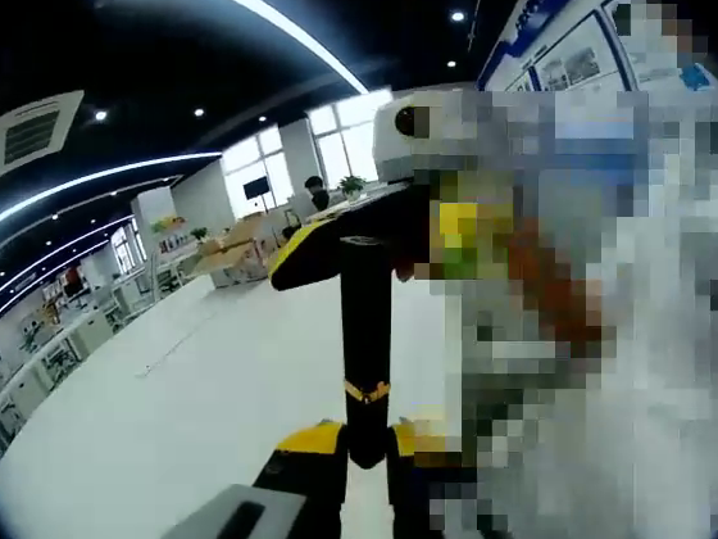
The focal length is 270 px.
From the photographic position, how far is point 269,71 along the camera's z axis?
2.946 metres

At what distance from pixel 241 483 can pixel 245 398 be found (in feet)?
0.440

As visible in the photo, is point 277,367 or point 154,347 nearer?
point 277,367

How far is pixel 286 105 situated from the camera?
13.908 ft

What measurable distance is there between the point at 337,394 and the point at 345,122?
5161 millimetres

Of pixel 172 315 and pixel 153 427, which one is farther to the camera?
pixel 172 315

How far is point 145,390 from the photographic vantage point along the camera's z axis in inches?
13.97

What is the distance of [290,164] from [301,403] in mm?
5481

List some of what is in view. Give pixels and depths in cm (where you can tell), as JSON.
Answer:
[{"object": "black lipstick", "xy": [364, 344], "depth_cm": 9.9}, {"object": "cap", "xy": [364, 279]}]

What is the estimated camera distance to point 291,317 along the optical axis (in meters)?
0.509

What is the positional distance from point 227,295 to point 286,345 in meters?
0.464

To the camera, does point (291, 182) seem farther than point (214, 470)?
Yes

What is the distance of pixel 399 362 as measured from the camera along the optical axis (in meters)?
0.310

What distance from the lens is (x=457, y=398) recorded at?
0.230m

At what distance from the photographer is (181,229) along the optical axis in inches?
164.53

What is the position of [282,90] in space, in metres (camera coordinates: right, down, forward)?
(-1.272, -3.014, 3.679)

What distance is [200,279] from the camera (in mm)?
1196

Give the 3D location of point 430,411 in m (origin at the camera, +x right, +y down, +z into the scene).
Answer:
(0.067, 0.132, 0.224)
